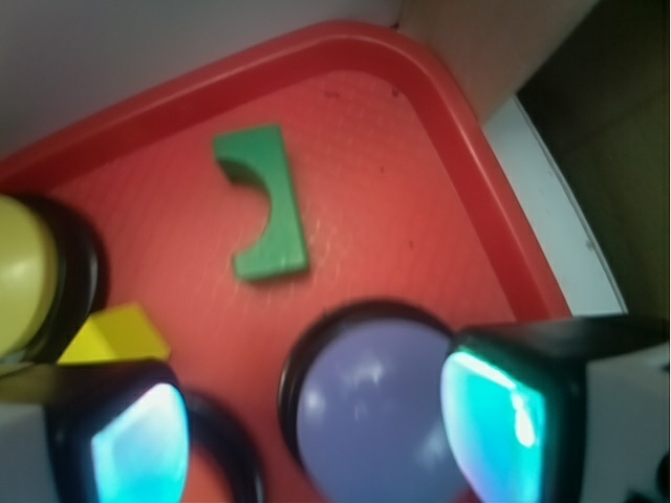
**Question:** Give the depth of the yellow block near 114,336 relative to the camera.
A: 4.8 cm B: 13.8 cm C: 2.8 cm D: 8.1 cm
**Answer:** B

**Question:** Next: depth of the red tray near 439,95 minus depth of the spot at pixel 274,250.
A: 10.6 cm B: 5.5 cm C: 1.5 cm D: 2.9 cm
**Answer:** D

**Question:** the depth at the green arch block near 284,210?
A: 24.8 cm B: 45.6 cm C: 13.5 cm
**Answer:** C

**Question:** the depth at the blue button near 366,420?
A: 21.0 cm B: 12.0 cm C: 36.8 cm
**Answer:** B

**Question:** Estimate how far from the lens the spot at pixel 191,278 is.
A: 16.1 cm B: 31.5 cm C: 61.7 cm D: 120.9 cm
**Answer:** A

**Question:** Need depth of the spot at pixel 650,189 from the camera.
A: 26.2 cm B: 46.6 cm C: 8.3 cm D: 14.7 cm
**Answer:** D

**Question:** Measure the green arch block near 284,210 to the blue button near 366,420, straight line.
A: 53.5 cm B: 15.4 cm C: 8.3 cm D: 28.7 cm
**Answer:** C

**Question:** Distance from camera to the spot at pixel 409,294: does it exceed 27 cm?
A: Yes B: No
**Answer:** B

